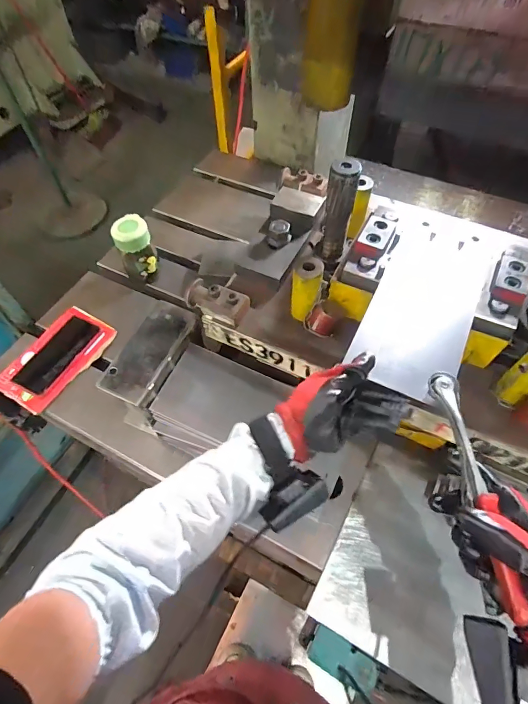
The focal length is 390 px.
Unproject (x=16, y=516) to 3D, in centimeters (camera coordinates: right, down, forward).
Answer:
(-86.2, 57.3, 134.8)

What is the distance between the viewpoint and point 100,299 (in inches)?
30.72

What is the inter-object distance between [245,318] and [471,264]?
1.044ft

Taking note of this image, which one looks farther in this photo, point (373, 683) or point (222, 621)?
point (222, 621)

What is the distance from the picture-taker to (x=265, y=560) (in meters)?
1.153

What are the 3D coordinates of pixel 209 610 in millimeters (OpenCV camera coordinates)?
(-161, 764, 1143)

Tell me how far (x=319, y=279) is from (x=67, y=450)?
1.384 meters

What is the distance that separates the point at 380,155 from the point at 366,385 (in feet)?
6.557

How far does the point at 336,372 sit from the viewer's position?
41.5 centimetres

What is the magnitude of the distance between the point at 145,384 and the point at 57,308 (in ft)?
1.212

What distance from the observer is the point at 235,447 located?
37.8 centimetres

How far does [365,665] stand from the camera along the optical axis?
1.068 metres

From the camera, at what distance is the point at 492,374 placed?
524 mm

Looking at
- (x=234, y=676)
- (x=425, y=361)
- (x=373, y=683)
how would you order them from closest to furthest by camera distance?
(x=425, y=361)
(x=234, y=676)
(x=373, y=683)

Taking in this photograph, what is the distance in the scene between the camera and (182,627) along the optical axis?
1.085 meters

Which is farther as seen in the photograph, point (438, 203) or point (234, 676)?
point (438, 203)

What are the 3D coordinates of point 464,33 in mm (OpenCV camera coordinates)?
(147, -233, 285)

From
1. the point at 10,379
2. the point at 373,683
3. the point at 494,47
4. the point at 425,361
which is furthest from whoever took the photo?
the point at 373,683

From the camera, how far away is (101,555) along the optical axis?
11.78 inches

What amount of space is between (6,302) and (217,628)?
1.086 meters

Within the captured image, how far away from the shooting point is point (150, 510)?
13.45 inches

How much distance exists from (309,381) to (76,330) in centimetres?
52.3

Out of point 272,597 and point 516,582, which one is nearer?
point 516,582
